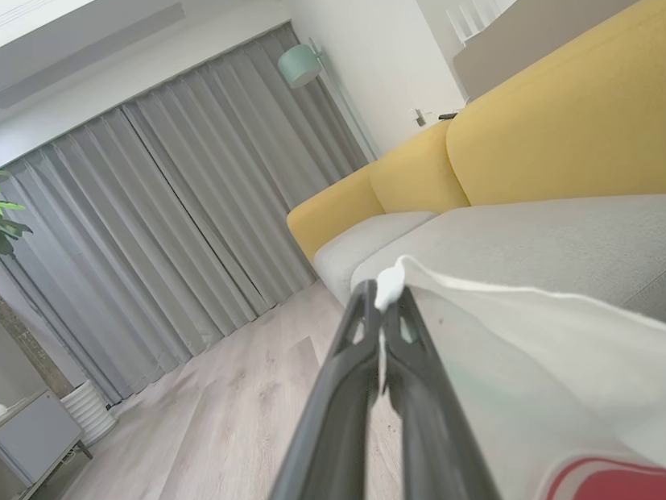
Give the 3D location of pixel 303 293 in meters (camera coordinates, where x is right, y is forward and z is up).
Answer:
(-0.240, 3.317, -0.366)

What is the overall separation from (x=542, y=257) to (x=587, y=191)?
0.388 meters

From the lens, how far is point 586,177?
2.895 ft

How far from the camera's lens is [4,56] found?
2.534 metres

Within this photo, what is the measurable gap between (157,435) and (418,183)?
6.081 feet

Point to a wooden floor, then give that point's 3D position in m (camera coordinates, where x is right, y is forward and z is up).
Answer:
(227, 437), at (-0.421, 1.608, -0.754)

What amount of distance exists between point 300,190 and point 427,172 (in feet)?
6.265

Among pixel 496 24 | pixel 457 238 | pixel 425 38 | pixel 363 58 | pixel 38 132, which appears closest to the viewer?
pixel 457 238

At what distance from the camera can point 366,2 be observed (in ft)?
6.738

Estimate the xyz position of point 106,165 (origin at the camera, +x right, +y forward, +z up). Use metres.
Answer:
(-1.755, 3.273, 0.656)

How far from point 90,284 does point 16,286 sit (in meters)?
0.513

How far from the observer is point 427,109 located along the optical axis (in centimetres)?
206.8

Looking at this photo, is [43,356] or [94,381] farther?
[94,381]

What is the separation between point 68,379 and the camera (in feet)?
9.528

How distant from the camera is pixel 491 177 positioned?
4.175 ft

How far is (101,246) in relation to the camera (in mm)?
3292

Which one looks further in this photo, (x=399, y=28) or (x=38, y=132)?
(x=38, y=132)

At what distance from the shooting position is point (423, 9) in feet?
5.401
